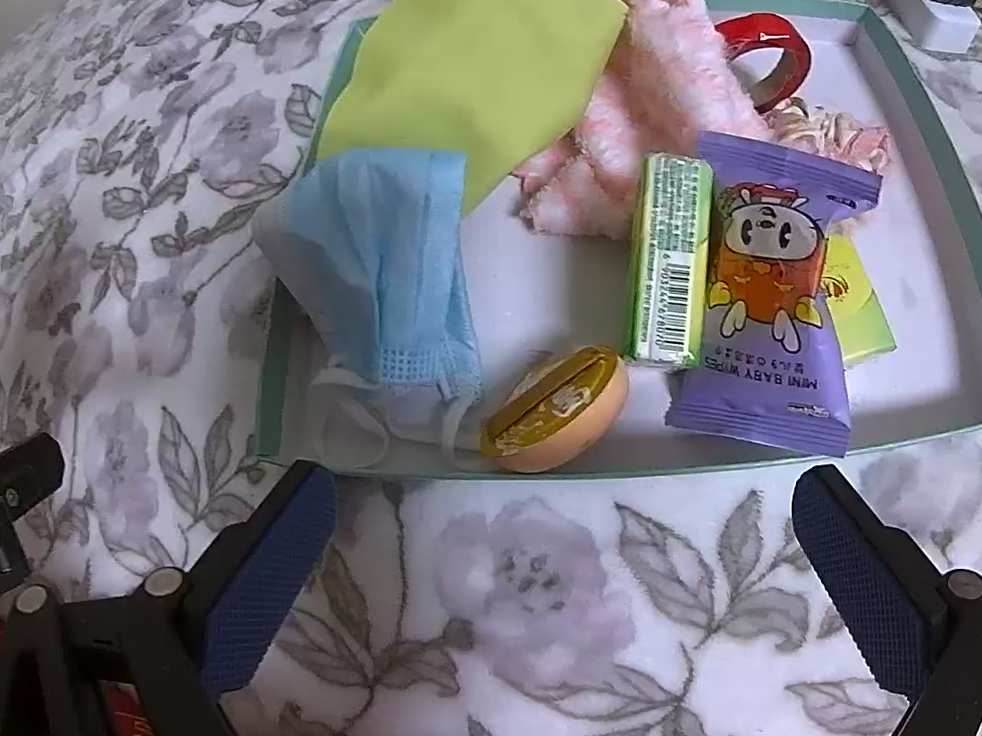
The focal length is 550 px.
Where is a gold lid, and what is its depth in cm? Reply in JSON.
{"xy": [549, 413], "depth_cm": 15.9}
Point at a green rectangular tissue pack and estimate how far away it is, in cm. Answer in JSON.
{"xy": [661, 261], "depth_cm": 15.9}
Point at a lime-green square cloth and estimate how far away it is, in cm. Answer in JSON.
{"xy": [459, 69], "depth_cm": 17.9}
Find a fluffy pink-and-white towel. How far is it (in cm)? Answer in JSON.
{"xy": [639, 104], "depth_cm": 21.4}
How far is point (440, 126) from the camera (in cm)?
18.0
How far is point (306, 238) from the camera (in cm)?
16.7
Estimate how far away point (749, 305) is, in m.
0.163
